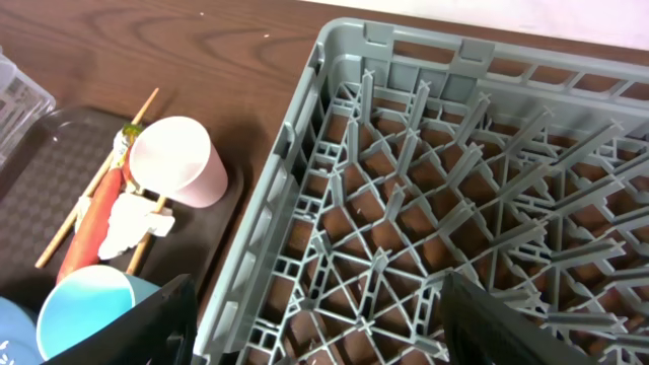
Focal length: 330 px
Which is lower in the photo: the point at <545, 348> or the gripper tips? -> The point at <545, 348>.
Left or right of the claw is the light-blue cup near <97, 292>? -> left
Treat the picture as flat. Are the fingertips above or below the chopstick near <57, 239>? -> Below.
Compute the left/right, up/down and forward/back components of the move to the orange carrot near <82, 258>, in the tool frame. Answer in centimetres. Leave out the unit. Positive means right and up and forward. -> -24.4, -13.8, 19.5
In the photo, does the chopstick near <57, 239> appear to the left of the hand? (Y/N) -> Y.
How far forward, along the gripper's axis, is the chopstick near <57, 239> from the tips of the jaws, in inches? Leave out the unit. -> 8.8
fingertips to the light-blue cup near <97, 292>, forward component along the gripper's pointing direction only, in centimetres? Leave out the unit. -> 14.4
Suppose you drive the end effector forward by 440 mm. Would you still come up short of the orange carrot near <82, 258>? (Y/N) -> N.
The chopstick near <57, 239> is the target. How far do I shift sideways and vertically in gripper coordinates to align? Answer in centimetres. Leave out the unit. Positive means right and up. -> -29.1, -13.6
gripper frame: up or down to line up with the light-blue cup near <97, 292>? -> down
